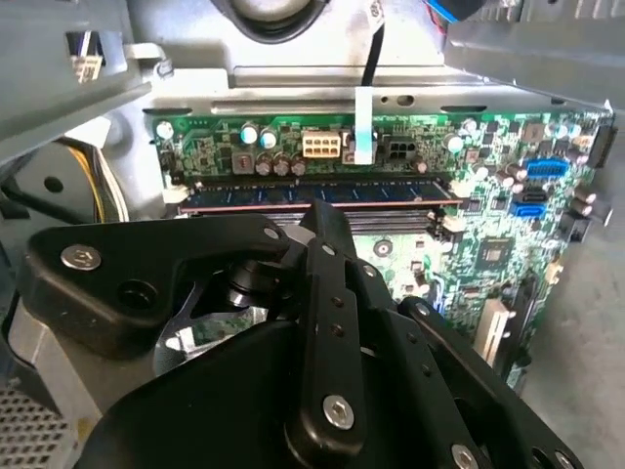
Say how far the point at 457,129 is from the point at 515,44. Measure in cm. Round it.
7 centimetres
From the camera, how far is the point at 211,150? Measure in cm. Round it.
20 centimetres
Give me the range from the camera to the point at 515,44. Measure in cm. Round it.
13 centimetres
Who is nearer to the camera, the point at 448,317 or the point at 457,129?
the point at 457,129
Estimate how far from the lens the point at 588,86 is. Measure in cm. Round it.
10 centimetres
